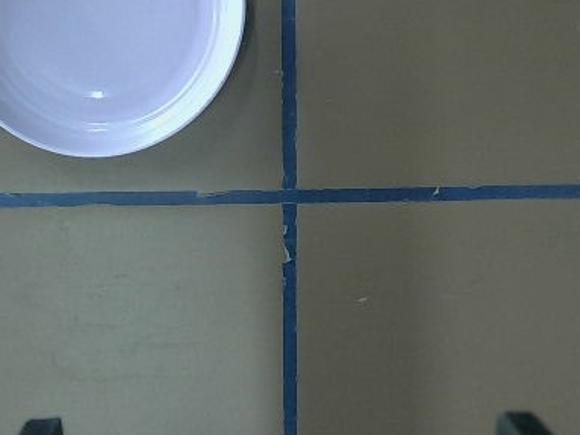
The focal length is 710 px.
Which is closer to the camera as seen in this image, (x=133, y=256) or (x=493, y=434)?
(x=133, y=256)

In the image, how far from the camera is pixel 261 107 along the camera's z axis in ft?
1.60

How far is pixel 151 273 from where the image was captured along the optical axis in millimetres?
500

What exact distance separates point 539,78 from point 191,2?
0.801 feet

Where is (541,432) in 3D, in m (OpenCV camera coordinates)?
(0.048, 0.041, 0.143)

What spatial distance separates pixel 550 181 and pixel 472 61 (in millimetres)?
100

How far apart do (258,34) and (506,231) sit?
222 mm

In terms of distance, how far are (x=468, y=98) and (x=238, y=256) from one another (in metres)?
0.19

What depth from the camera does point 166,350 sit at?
20.06 inches

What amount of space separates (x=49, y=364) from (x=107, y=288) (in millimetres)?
71

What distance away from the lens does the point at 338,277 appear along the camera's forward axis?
51.0cm

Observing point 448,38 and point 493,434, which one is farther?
point 493,434

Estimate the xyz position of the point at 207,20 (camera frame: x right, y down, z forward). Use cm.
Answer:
(-5.5, -13.3, 46.8)

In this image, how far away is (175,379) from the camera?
51.3 centimetres

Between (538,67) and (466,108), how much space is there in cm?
5.5

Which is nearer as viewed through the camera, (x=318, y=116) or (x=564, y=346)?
(x=318, y=116)

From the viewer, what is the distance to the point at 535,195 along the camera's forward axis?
51.0 centimetres

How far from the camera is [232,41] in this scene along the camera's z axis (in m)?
0.46

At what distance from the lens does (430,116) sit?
49.7cm

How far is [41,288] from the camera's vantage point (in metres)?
0.50

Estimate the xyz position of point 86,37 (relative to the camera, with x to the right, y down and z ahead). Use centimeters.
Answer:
(-14.0, -12.4, 47.0)
